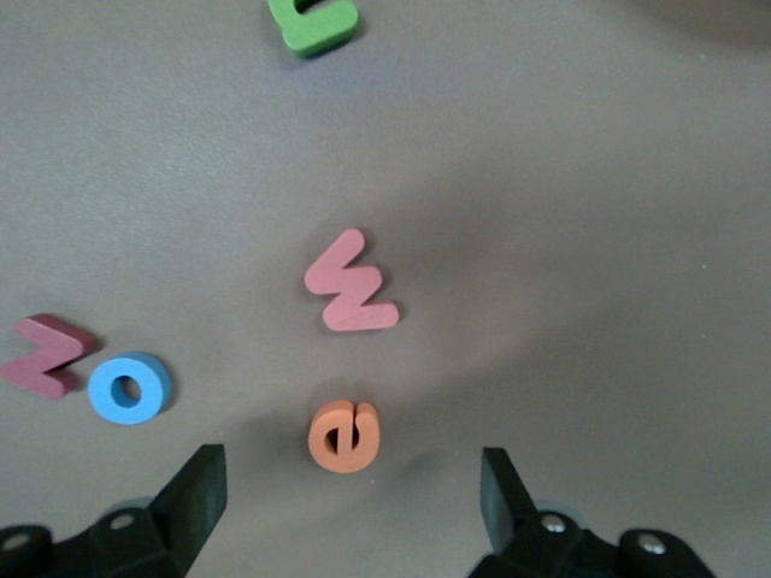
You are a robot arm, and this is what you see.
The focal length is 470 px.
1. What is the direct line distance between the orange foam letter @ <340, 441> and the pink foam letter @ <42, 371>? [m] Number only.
0.104
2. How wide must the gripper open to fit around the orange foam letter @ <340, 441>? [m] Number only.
0.024
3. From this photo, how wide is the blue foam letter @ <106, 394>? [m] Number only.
0.027
